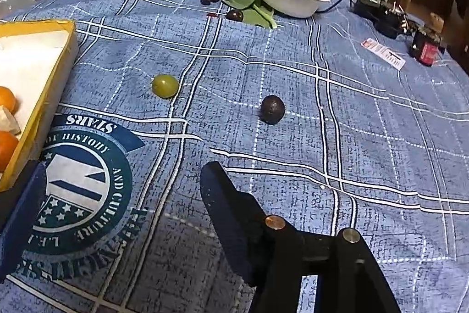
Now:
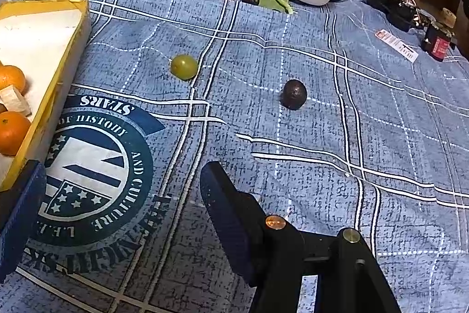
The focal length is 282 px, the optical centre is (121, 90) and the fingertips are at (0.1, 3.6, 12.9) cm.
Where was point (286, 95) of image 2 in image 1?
[264, 111]
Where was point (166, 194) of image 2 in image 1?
[143, 207]
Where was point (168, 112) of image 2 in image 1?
[148, 130]
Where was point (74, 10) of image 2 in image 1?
[61, 31]
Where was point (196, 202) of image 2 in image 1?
[171, 214]
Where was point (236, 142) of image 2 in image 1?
[211, 158]
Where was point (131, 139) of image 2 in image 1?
[113, 156]
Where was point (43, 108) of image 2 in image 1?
[30, 127]
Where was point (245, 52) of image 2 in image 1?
[227, 69]
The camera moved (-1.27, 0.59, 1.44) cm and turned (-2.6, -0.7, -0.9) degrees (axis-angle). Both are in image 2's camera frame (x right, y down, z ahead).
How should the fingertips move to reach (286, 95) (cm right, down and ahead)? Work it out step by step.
Match in image 1: (264, 111)
Lens distortion: too large to triangulate
Estimated depth ≈ 21.7 cm
Right of the camera ≈ 14.5 cm
Down from the camera ≈ 0.5 cm
Offset = (right, down, depth) - fingertips = (14.5, 0.5, 21.7) - (0.1, 3.6, 12.9) = (14.4, -3.1, 8.8) cm
Is that point where the fingertips would close? no
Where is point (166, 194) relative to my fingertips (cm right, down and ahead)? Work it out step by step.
Match in image 1: (143, 207)
Lens distortion: small
With the camera's turn undone = (143, 207) rotated by (2.6, 0.7, 0.9) degrees = (144, 193)
Parallax in x = 144 - 166 = -22 px
Pixels from centre = 144 - 121 = 23 px
Depth = (focal length * move right - pixels from centre * move ahead) / parallax = (282 * (-1.27) - 23 * 1.44) / (-22) = (-358.14 - 33.12) / (-22) = -391.26 / (-22) = 17.8 cm
Right of the camera ≈ 3.0 cm
Down from the camera ≈ 7.0 cm
Offset = (right, down, depth) - fingertips = (3.0, 7.0, 17.8) - (0.1, 3.6, 12.9) = (2.9, 3.4, 4.9) cm
Is that point where the fingertips would close? no
